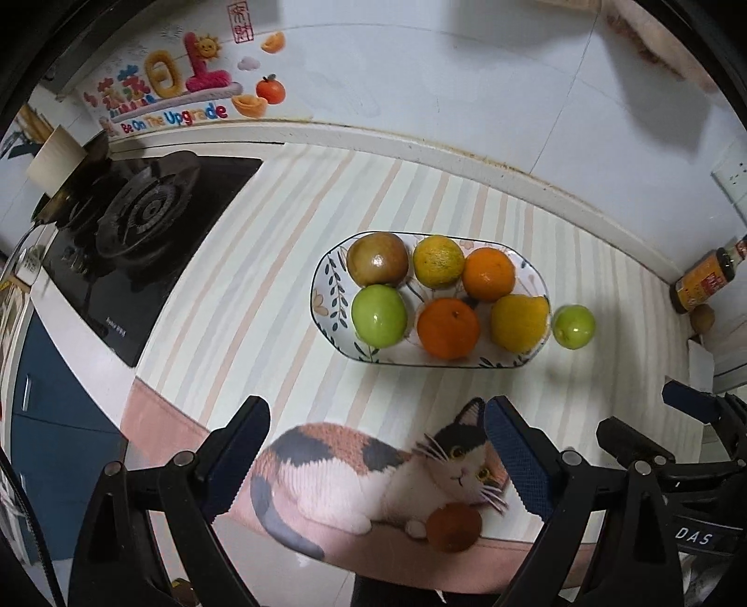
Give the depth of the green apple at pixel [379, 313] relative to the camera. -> 0.262 metres
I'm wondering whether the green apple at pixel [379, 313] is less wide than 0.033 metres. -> no
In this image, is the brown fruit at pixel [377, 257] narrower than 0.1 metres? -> yes
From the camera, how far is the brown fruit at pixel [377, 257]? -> 0.275 metres
